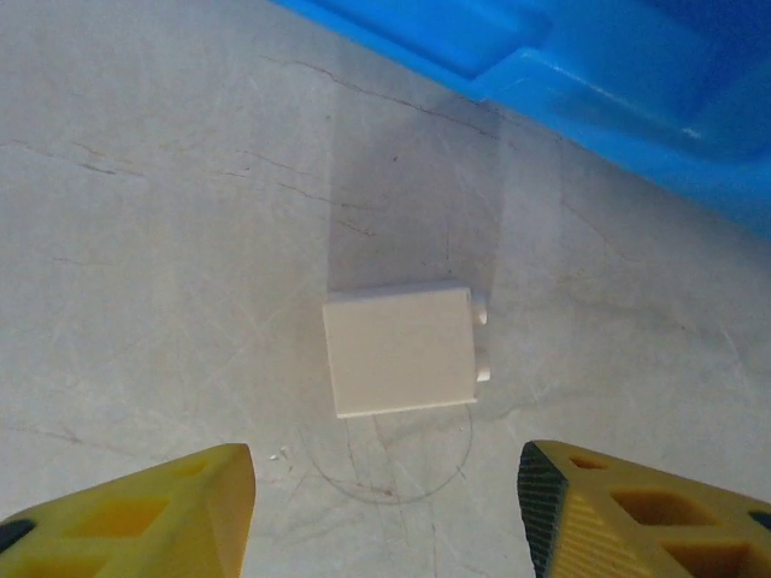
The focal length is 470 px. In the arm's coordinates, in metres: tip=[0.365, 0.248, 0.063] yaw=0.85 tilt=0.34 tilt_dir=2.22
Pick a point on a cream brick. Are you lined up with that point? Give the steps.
Cream brick: at (405, 348)
Spot straight below the gripper: (378, 406)
Error right in the image ≈ 0.007 m
Error up in the image ≈ 0.016 m
Image right, in the arm's axes = (cos(yaw), sin(yaw)) = (cos(0.85), sin(0.85)) = (0.660, 0.751)
Image up, in the arm's axes = (-sin(yaw), cos(yaw)) = (-0.751, 0.660)
Move = error right × image right + error up × image up = 0.007 × (0.660, 0.751) + 0.016 × (-0.751, 0.660) = (-0.007, 0.016) m
Target = tip + move = (0.365, 0.248) + (-0.007, 0.016) = (0.358, 0.264) m
Length of the move = √((-0.007)² + 0.016²) = 0.017 m
Lined up (within 0.02 m)? 0.017 < 0.02, so yes
